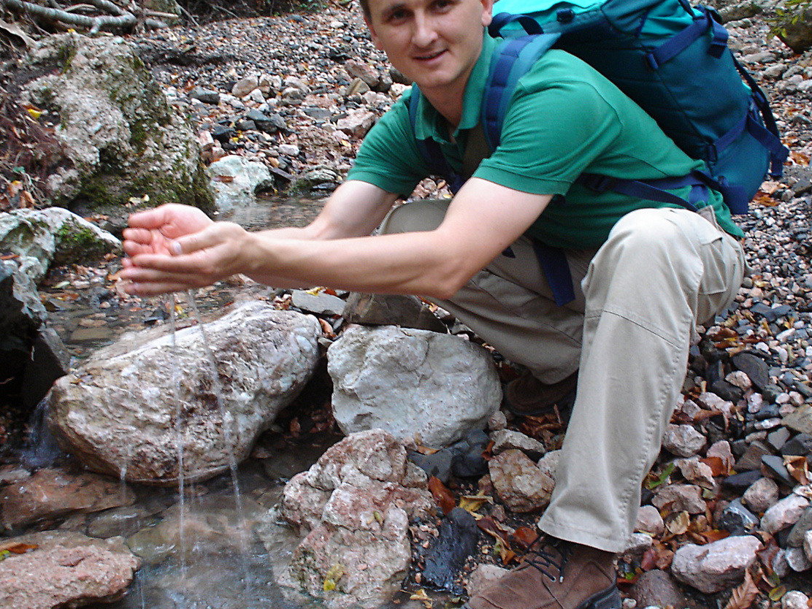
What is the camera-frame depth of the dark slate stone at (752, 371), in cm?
316.2
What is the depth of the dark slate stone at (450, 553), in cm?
258.4
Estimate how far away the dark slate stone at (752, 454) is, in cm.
277.7
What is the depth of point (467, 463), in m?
2.941
